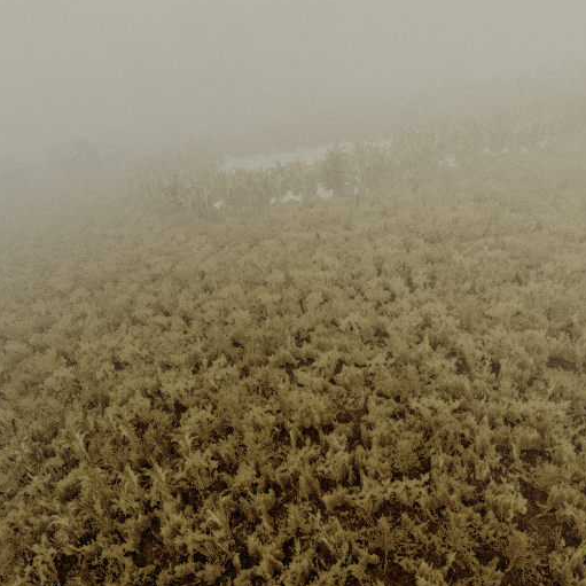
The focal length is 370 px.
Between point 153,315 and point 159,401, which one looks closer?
point 159,401

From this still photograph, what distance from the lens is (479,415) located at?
219 inches

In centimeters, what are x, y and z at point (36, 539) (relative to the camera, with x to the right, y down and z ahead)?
(-361, 344, 506)

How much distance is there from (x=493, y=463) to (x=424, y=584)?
1.81 meters

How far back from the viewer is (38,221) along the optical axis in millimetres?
22217

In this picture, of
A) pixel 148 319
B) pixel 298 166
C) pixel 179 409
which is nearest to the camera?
pixel 179 409

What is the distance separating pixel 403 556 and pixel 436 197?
1150 centimetres

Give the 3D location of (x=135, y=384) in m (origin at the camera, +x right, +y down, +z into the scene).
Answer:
(-3.10, 1.79, 7.10)

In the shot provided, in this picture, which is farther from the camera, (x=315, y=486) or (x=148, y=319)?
(x=148, y=319)

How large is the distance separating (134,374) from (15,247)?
1593cm

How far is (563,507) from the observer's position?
14.8ft

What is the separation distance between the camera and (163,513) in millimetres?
4935

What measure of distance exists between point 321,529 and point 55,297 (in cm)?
1064

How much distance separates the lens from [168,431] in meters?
5.78

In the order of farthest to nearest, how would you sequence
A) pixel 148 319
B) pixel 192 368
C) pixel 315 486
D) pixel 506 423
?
pixel 148 319 → pixel 192 368 → pixel 506 423 → pixel 315 486

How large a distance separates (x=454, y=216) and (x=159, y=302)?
8735 mm

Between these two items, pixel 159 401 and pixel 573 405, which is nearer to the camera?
pixel 573 405

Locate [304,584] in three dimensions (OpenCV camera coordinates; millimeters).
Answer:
(114, 3290, 4297)

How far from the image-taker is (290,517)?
4696 millimetres
